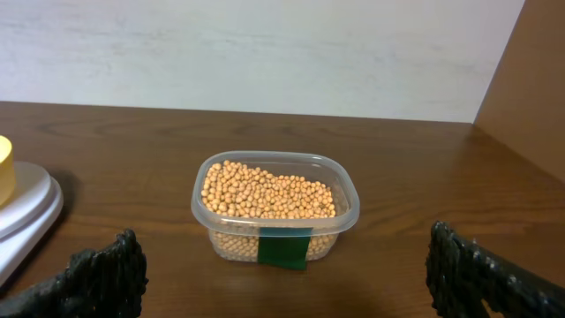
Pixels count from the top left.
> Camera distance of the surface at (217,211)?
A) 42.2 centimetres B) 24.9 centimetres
B
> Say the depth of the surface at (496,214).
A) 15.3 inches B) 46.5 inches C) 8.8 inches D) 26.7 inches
A
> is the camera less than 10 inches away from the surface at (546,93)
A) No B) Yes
A
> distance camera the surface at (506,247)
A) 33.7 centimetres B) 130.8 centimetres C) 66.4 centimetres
A
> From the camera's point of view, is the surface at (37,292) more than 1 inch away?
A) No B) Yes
B
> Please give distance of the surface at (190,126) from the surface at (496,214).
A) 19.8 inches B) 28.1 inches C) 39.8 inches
A
